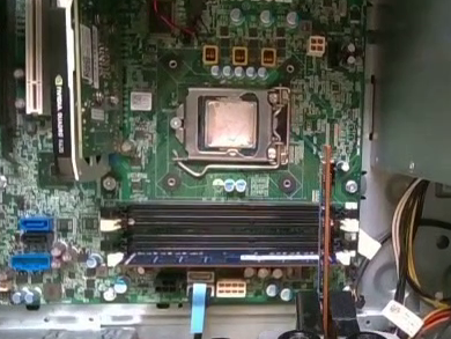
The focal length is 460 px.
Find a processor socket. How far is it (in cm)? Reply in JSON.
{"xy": [237, 127], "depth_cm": 29.2}
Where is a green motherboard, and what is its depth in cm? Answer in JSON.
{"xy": [176, 24], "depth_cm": 28.8}
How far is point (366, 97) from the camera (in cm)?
31.4
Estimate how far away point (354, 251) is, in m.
0.294
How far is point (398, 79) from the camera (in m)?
0.267
